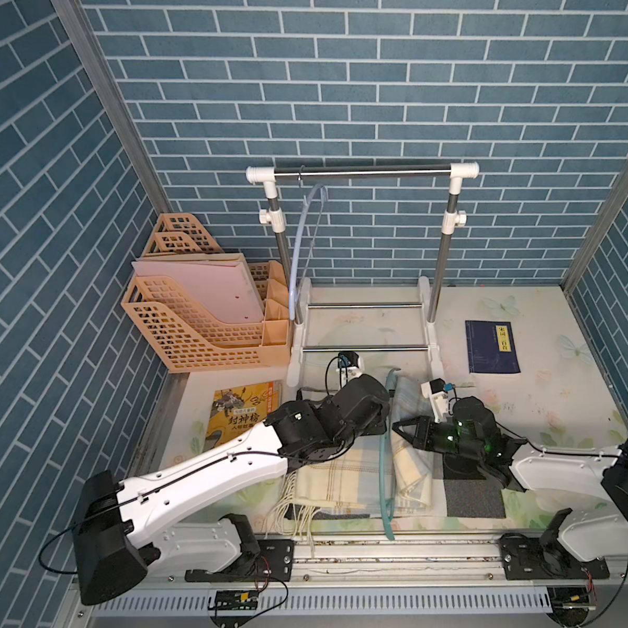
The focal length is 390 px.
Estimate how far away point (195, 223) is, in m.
1.055
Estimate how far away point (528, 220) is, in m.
1.084
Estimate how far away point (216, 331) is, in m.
1.035
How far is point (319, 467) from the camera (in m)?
0.845
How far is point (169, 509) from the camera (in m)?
0.417
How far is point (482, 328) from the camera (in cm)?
112.4
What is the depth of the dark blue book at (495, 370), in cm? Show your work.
Endpoints: (468, 368), (522, 371)
Physical size ≈ 14.1 cm
Size in pixels = √((522 - 468)² + (371 - 368)²) = 54 px
Depth = focal length · physical size / size in pixels = 390 · 14.1 / 54 = 101.8 cm
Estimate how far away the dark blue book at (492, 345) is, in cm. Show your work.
Endpoints: (467, 345), (516, 345)
Physical size ≈ 13.9 cm
Size in pixels = 516 - 467 = 49 px
Depth = focal length · physical size / size in pixels = 390 · 13.9 / 49 = 110.6 cm
